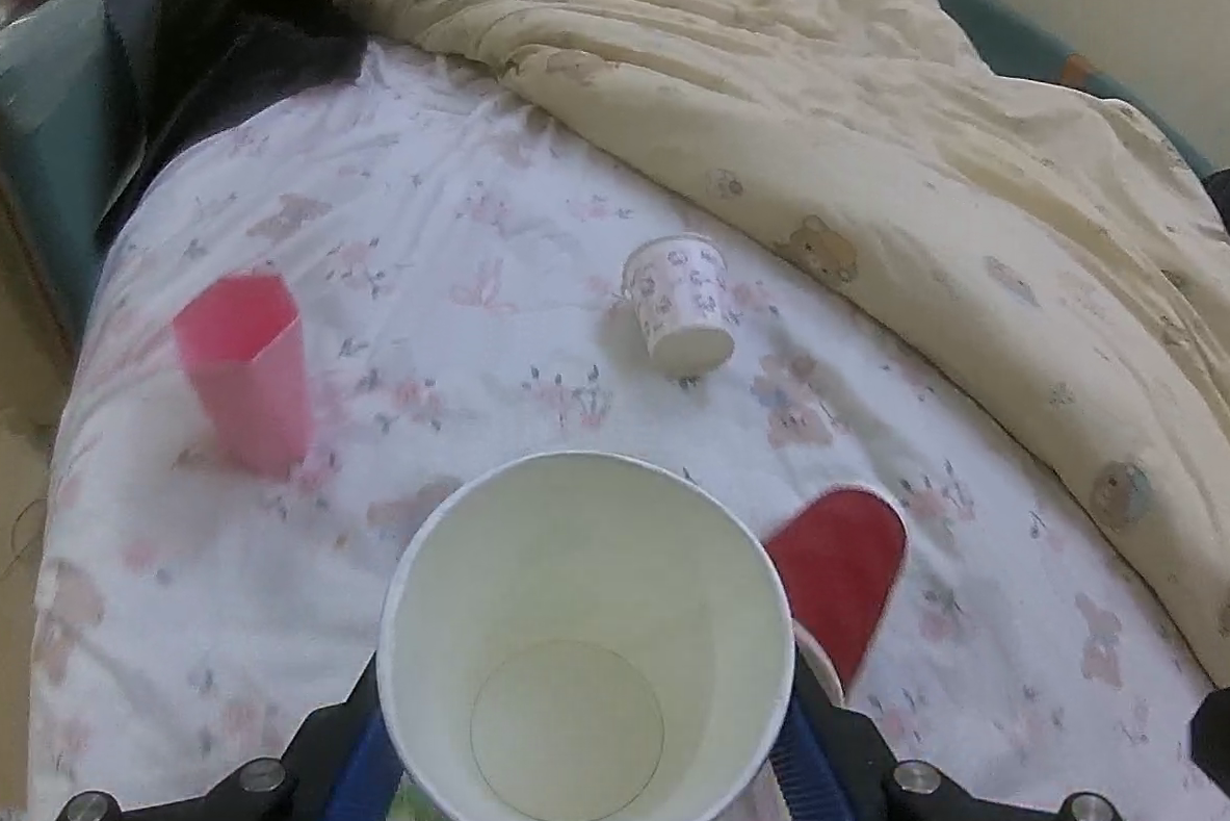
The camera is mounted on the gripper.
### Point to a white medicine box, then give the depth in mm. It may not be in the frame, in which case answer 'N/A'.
N/A

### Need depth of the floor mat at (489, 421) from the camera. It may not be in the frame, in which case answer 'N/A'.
N/A

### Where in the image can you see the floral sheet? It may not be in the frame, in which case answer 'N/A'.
(428, 257)

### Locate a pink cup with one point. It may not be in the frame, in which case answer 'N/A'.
(246, 371)

